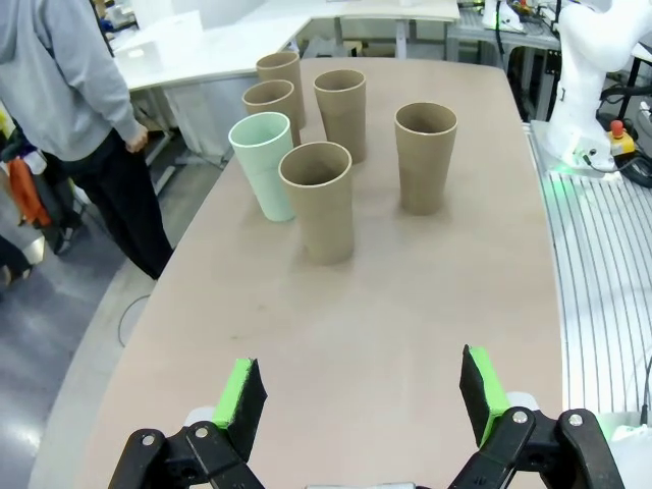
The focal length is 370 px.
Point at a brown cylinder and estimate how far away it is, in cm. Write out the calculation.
Position in the image: (342, 119)
Endpoints: (322, 116), (365, 116)
Size in the image = 365 - 322 = 43 px
Physical size ≈ 7.3 cm
Distance = focal length · physical size / size in the image = 370 · 7.3 / 43 = 62.8 cm
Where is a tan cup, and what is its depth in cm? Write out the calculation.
Position in the image: (426, 170)
Endpoints: (398, 158), (449, 158)
Size in the image = 449 - 398 = 51 px
Physical size ≈ 7.2 cm
Distance = focal length · physical size / size in the image = 370 · 7.2 / 51 = 52.2 cm
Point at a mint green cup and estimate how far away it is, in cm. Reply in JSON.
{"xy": [259, 153], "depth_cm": 48.1}
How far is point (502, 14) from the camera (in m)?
1.511
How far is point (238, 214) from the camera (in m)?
0.626
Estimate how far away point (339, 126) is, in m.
0.598
